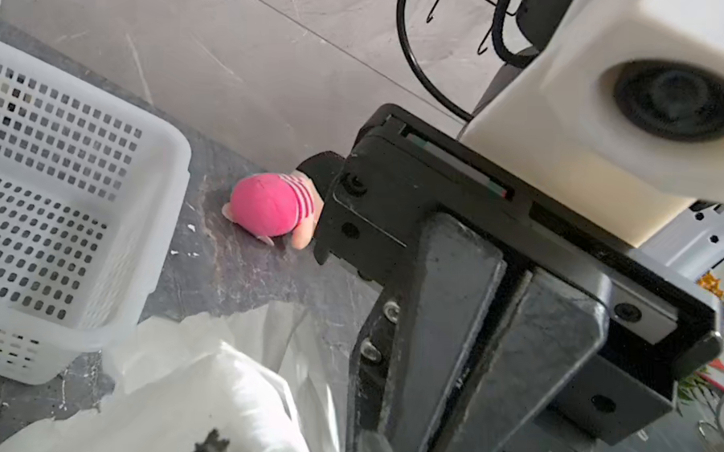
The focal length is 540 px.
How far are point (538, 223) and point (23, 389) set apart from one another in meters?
0.38

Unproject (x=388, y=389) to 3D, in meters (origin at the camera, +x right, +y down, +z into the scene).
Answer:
(0.005, 0.034, 0.128)

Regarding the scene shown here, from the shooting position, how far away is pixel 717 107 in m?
0.09

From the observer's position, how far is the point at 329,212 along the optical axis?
160mm

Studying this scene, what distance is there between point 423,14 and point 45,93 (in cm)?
46.8

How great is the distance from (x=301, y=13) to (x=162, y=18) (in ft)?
0.65

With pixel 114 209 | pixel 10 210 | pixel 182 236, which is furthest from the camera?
pixel 182 236

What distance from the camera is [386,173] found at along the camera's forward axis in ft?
0.47

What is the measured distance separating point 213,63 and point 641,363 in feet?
2.30

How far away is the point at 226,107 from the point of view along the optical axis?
0.78 metres

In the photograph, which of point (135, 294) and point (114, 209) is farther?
point (114, 209)

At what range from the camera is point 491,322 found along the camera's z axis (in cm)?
13.6

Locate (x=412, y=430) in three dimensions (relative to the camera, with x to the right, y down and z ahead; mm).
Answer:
(10, 40, 121)

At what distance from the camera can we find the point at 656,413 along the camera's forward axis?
15.7cm

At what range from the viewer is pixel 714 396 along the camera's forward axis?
40.83 inches

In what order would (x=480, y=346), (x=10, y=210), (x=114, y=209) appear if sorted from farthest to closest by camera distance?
1. (x=114, y=209)
2. (x=10, y=210)
3. (x=480, y=346)

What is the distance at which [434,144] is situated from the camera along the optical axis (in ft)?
0.50

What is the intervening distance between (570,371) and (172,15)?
0.72m

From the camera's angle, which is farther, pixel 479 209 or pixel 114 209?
pixel 114 209

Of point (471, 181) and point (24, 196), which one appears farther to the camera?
point (24, 196)

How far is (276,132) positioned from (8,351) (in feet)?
1.70

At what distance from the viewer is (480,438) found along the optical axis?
12.3 centimetres

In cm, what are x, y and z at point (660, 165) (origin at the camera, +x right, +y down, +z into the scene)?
(5.2, -1.1, 10.3)
